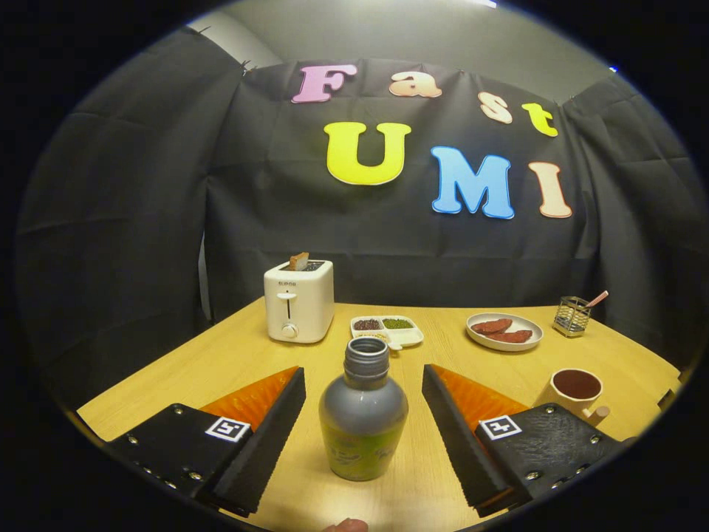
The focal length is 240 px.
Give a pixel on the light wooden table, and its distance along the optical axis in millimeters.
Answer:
(225, 355), 375 millimeters

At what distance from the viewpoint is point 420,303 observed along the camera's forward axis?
786 mm

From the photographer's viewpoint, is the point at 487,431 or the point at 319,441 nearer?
the point at 487,431

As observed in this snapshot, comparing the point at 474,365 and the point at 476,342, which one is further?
the point at 476,342

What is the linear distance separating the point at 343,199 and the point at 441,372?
735 mm

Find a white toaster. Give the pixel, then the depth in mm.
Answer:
(298,301), 420 mm

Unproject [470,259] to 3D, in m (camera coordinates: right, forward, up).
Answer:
(0.397, 0.768, 0.028)

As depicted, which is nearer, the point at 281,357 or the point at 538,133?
the point at 281,357

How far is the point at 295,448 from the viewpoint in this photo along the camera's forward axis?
18.4 cm

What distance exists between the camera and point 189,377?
0.288 m

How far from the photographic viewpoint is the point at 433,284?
779 millimetres

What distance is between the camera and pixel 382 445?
0.111m

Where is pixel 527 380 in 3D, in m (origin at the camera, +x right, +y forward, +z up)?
(0.287, 0.281, -0.215)

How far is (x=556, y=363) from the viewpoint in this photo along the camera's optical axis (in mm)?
301

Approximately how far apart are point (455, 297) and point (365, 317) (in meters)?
0.372

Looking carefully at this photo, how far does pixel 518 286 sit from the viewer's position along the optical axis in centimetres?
76.3

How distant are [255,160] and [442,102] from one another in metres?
0.799

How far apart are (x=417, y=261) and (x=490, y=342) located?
0.422 metres

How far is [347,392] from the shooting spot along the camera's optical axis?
0.397ft
